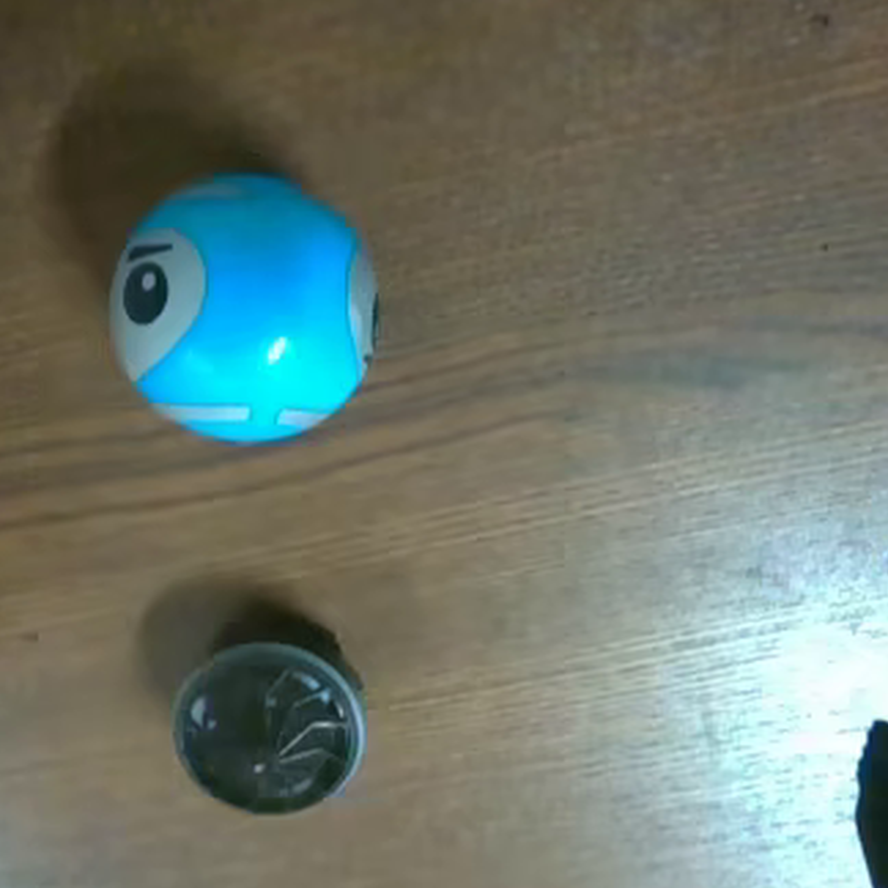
Along the approach axis only, how far from the fingertips to the blue ball?

Approx. 105 mm

left/right + up/down from the tool axis to the blue ball

28 mm to the left, 28 mm up

